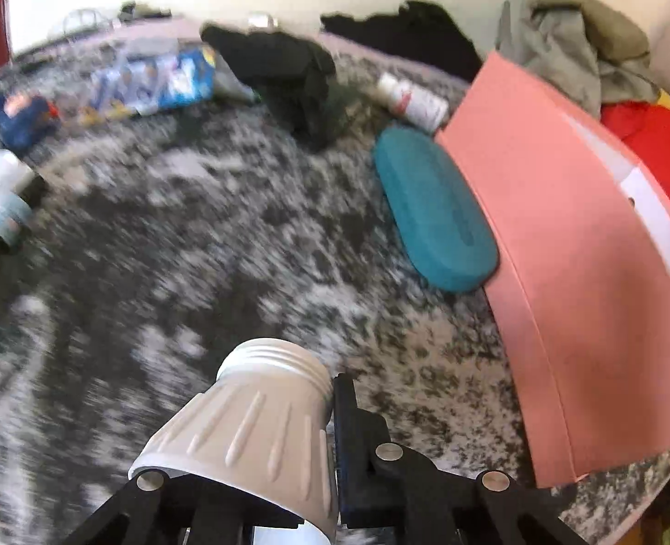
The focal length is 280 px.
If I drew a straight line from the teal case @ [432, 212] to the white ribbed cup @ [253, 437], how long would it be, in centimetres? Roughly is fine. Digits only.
15
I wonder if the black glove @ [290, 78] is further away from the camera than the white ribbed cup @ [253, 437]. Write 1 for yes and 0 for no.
1
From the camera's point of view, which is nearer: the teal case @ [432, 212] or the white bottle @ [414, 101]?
teal case
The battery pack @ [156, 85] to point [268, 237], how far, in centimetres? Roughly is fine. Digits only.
20
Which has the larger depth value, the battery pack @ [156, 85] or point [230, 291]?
battery pack @ [156, 85]
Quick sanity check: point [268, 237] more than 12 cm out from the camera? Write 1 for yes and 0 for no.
1
